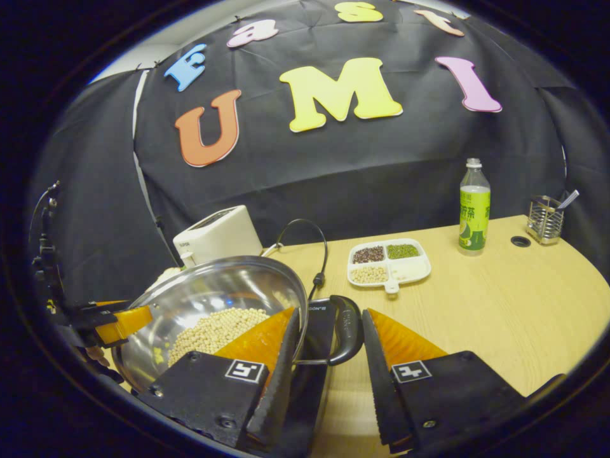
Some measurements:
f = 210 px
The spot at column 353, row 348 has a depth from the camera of 10 cm.
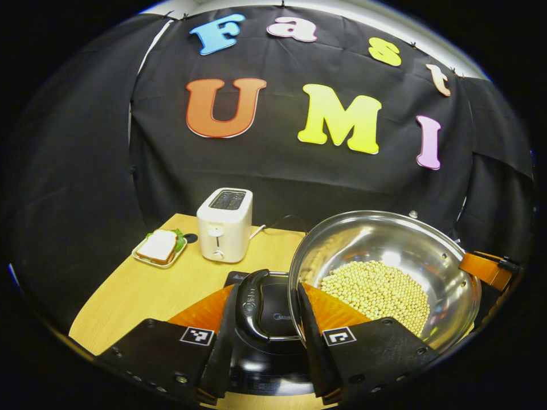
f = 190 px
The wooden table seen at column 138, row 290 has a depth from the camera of 28 cm.
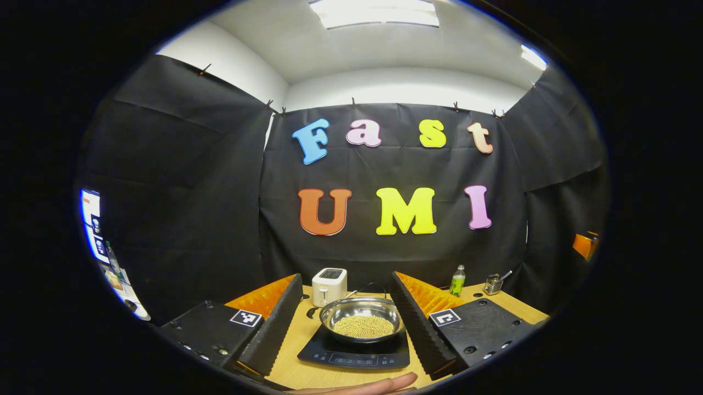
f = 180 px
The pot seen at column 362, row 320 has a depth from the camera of 44 cm.
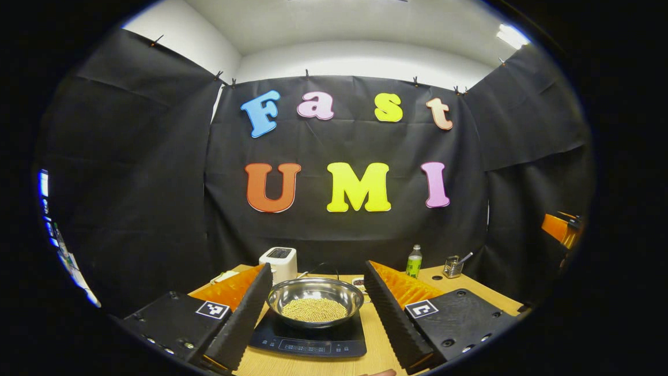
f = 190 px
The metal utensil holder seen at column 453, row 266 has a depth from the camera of 64 cm.
